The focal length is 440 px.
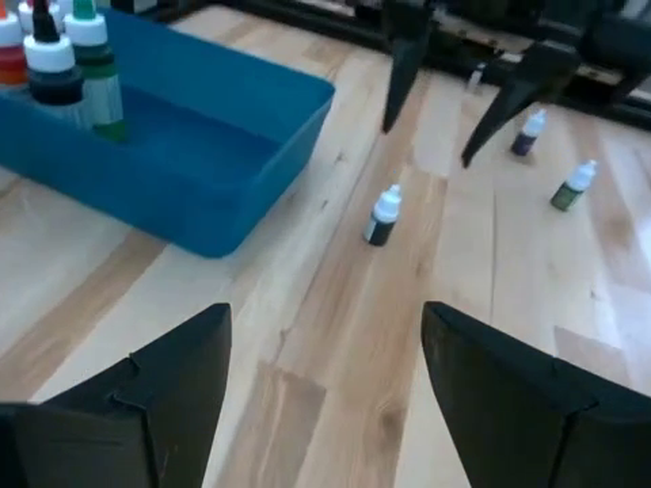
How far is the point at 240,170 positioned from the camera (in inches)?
14.56

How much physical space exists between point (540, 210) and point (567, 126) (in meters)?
0.229

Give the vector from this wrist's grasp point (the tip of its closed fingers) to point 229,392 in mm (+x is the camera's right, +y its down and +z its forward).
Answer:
(-51, 57, 114)

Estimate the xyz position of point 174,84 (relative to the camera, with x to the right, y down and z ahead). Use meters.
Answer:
(-0.147, -0.155, 0.416)

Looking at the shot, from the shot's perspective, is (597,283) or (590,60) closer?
(590,60)

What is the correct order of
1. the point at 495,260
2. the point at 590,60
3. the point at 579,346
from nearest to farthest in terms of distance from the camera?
the point at 590,60 → the point at 579,346 → the point at 495,260

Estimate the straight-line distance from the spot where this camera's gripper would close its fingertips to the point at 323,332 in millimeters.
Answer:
160

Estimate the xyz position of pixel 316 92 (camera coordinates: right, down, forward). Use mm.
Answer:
(-8, -129, 377)

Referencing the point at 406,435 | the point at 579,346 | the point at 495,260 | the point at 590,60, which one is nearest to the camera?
the point at 406,435

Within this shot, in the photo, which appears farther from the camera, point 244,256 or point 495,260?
point 495,260

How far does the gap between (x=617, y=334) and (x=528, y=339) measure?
76 millimetres

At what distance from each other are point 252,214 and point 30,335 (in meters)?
0.147

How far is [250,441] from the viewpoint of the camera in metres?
0.209

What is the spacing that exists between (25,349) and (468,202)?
0.356 m

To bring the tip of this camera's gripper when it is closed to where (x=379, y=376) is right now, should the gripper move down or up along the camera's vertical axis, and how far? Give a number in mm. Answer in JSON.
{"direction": "down", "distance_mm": 55}

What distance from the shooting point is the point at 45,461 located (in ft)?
0.124

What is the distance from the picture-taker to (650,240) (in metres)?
0.426

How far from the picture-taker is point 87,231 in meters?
0.283

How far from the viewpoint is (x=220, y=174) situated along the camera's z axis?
36.0 centimetres

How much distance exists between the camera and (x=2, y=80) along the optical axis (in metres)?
0.279

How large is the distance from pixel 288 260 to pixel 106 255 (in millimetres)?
119

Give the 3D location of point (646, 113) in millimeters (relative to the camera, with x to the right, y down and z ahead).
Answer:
(434, -178, 631)

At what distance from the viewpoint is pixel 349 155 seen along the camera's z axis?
426mm

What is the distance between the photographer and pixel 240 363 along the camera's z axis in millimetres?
238

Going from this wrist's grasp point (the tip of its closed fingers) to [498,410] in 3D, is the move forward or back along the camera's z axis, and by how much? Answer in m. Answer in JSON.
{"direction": "back", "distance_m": 0.034}

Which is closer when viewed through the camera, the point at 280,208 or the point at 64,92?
the point at 64,92

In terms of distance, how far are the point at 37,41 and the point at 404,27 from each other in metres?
0.227
